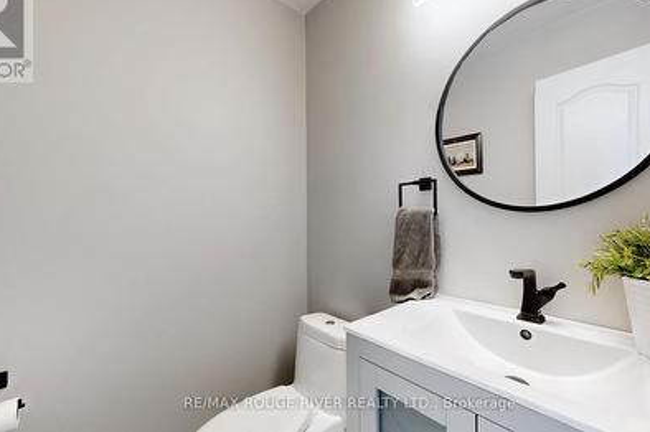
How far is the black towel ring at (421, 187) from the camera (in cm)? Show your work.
Edge pixels: (397, 195), (438, 195)
Actual size ≈ 14.8 cm
Size in pixels = 438 - 397 = 41 px
Focal length ≈ 310 px
Distance = focal length × actual size / size in pixels = 310 × 14.8 / 41 = 111.9 cm
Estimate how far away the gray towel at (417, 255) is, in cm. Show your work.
Edge pixels: (419, 208), (412, 299)
Actual size ≈ 32.8 cm
Size in pixels = √((419 - 412)² + (299 - 208)²) = 91 px
Distance = focal length × actual size / size in pixels = 310 × 32.8 / 91 = 111.7 cm
